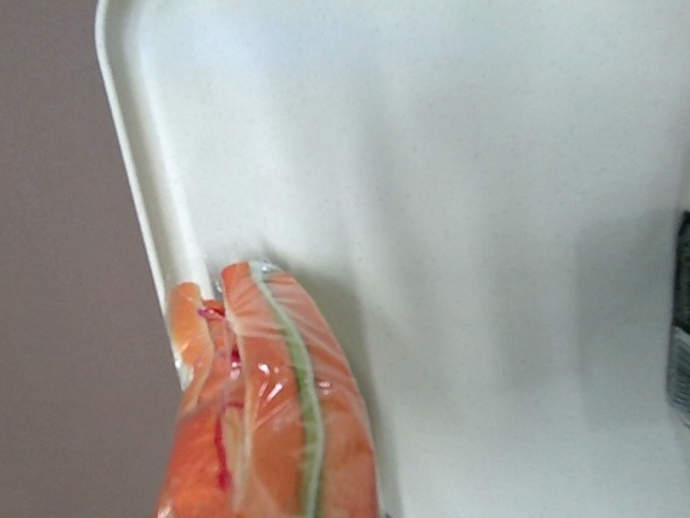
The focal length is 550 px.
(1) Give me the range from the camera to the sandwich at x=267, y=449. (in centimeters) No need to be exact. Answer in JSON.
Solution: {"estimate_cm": 10}
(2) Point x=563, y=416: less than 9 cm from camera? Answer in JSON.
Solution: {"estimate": false}
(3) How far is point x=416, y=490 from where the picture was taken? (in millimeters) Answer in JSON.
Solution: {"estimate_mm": 214}
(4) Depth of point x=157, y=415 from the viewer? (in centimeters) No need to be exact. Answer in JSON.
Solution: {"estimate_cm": 22}
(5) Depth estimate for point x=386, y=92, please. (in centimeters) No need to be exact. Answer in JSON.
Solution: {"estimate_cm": 19}
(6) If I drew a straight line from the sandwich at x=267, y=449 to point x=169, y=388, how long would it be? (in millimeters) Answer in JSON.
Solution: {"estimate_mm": 134}
